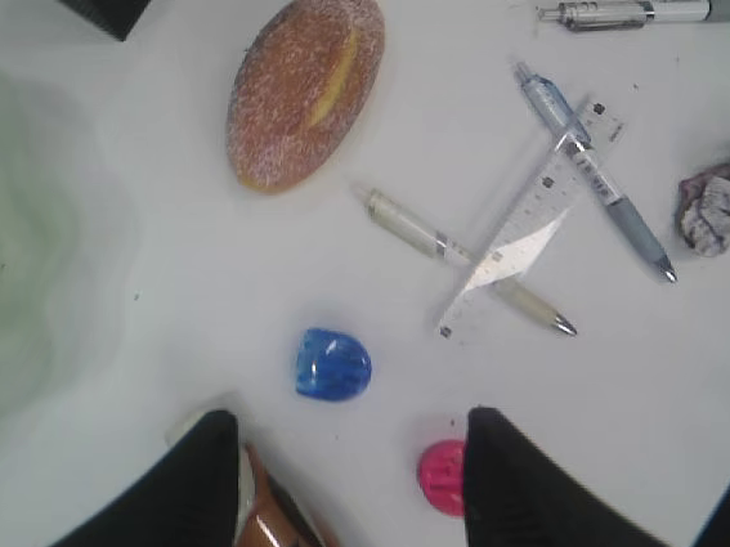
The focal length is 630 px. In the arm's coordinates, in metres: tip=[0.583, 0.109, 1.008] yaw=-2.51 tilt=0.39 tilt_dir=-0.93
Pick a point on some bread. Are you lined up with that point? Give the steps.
Bread: at (307, 74)
Where the gripper would land: (348, 357)
Gap right in the image ≈ -0.021 m
Gap up in the image ≈ 0.138 m
Image right, in the arm's axes = (cos(yaw), sin(yaw)) = (cos(-2.51), sin(-2.51)) = (-0.807, -0.590)
Image up, in the arm's axes = (-sin(yaw), cos(yaw)) = (0.590, -0.807)
Move = gap right × image right + gap up × image up = -0.021 × (-0.807, -0.590) + 0.138 × (0.590, -0.807) = (0.098, -0.099) m
Target = tip + move = (0.583, 0.109) + (0.098, -0.099) = (0.681, 0.010) m
Distance to move = √(0.098² + (-0.099)²) = 0.139 m
Lined up (within 0.02 m)? 0.139 ≥ 0.02, so no
